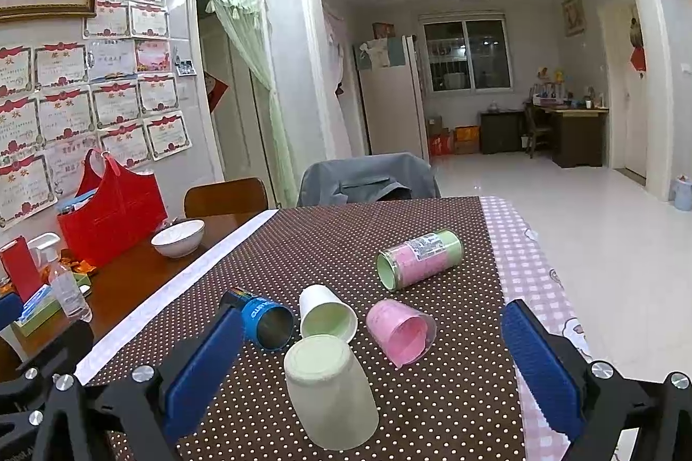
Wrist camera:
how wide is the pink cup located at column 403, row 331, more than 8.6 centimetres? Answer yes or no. No.
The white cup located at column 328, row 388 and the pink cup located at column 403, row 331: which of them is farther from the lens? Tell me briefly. My answer is the pink cup.
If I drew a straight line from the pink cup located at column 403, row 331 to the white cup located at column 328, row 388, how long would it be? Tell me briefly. Just about 14.1 centimetres.
